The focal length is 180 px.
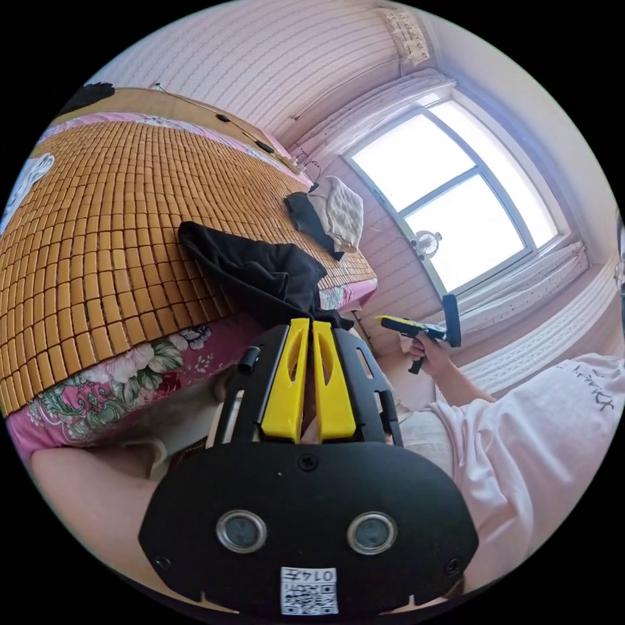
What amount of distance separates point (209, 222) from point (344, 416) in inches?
18.88

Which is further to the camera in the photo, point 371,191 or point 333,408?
point 371,191

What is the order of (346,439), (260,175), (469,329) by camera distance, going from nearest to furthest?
(346,439) → (260,175) → (469,329)

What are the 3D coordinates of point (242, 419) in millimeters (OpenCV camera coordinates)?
(-28, 38, 61)

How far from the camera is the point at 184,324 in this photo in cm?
24.5

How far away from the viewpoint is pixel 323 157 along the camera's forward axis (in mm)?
1810

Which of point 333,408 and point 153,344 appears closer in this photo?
point 333,408

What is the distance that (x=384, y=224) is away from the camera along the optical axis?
1.85m

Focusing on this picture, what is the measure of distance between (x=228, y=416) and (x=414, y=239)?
2.21 m

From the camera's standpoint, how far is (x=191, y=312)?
0.26m

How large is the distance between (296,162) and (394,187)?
119.9cm

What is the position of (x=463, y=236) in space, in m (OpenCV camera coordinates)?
(1.624, -0.912, 1.483)

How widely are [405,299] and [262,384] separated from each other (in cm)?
216.2

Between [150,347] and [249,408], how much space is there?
9.45 inches

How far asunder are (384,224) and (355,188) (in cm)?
57.2

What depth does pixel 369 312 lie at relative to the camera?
7.095 ft

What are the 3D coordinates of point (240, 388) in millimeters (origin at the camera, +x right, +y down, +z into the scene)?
(-33, 30, 74)

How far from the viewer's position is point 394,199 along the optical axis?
68.54 inches

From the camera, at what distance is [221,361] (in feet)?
0.95

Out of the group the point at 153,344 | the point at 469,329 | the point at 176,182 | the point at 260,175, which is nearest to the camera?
the point at 153,344

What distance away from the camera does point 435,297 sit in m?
1.78

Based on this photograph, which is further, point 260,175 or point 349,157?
point 349,157

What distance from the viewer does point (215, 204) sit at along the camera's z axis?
1.321ft
